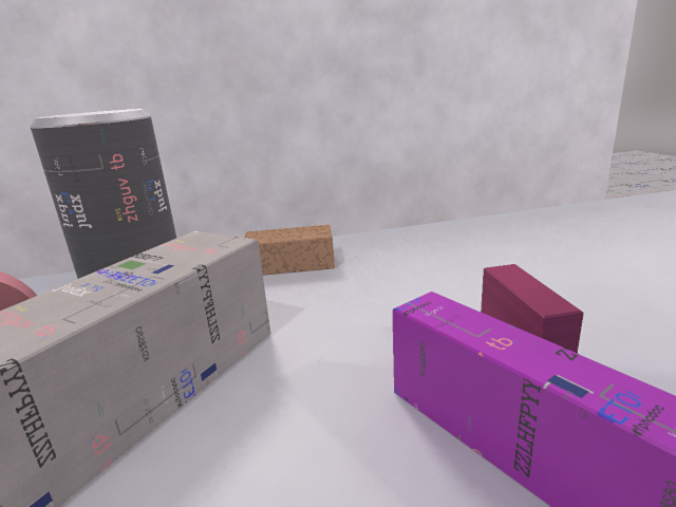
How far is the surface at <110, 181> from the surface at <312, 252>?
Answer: ~13.8 centimeters
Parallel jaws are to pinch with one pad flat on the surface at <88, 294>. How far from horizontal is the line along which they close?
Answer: ~90 deg
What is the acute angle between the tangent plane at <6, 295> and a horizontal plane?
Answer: ~90 deg
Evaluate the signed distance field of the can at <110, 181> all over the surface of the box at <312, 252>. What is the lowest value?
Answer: ~4.3 centimeters
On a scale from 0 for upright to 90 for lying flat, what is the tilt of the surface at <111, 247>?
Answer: ~0 deg
